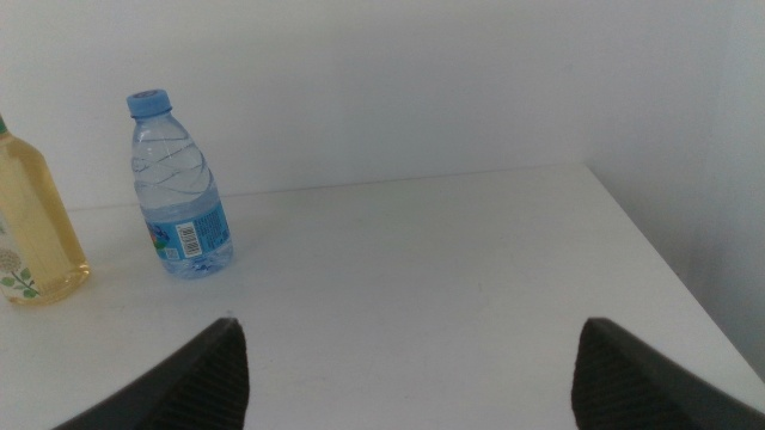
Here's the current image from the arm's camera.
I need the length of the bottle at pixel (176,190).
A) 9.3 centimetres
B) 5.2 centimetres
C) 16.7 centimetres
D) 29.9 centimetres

C

